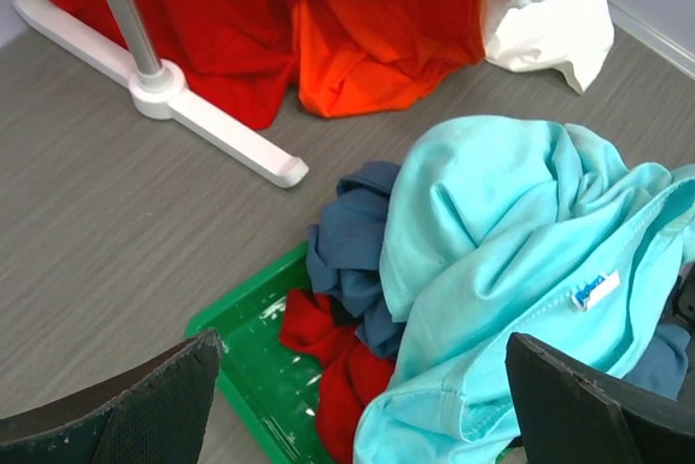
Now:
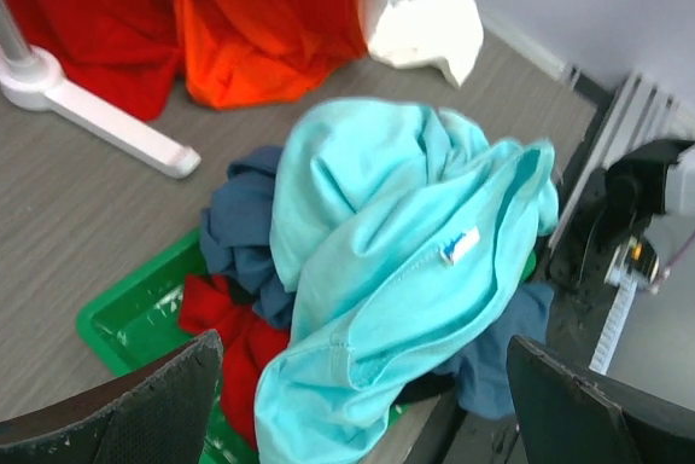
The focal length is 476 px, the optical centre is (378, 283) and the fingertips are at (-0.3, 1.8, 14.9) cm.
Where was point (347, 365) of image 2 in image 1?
[459, 416]
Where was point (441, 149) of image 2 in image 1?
[573, 174]
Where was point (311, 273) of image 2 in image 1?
[424, 309]
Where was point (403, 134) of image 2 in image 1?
[531, 157]
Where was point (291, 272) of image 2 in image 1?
[400, 303]
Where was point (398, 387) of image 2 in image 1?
[509, 439]
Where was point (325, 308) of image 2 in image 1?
[437, 348]
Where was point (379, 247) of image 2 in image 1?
[504, 289]
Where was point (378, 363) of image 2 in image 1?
[490, 411]
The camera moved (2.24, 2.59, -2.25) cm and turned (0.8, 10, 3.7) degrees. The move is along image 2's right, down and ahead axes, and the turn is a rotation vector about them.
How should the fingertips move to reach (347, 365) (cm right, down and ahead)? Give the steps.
Match in image 1: (459, 416)
Lens distortion: small
With the camera's turn undone = (459, 416) rotated by (-0.8, -10, -3.7) degrees = (384, 418)
Disparity in y = 418 - 365 = 53 px
Pixels from centre = 418 - 283 = 135 px
Depth = (focal length * move down - pixels from centre * move ahead) / disparity = (476 * 2.59 - 135 * (-2.25)) / 53 = (1232.84 - (-303.75)) / 53 = 1536.59 / 53 = 29.0 cm
Right of the camera = (x - centre x) * depth / focal length = (347 - 378) * 29.0 / 476 = -1.9 cm
Down from the camera = (y - centre y) * depth / focal length = (365 - 283) * 29.0 / 476 = 5.0 cm
Offset = (right, down, depth) - fingertips = (-1.9, 5.0, 29.0) - (-0.3, 1.8, 14.9) = (-1.6, 3.2, 14.1) cm
Would the fingertips close on that exact spot? no
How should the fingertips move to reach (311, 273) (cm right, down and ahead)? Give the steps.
Match in image 1: (424, 309)
Lens distortion: small
With the camera's turn undone = (424, 309) rotated by (-0.8, -10, -3.7) degrees = (343, 315)
Disparity in y = 315 - 273 = 42 px
Pixels from centre = 315 - 283 = 32 px
Depth = (focal length * move down - pixels from centre * move ahead) / disparity = (476 * 2.59 - 32 * (-2.25)) / 42 = (1232.84 - (-72)) / 42 = 1304.84 / 42 = 31.1 cm
Right of the camera = (x - centre x) * depth / focal length = (311 - 378) * 31.1 / 476 = -4.4 cm
Down from the camera = (y - centre y) * depth / focal length = (273 - 283) * 31.1 / 476 = -0.7 cm
Offset = (right, down, depth) - fingertips = (-4.4, -0.7, 31.1) - (-0.3, 1.8, 14.9) = (-4.1, -2.5, 16.2) cm
Would the fingertips close on that exact spot? no
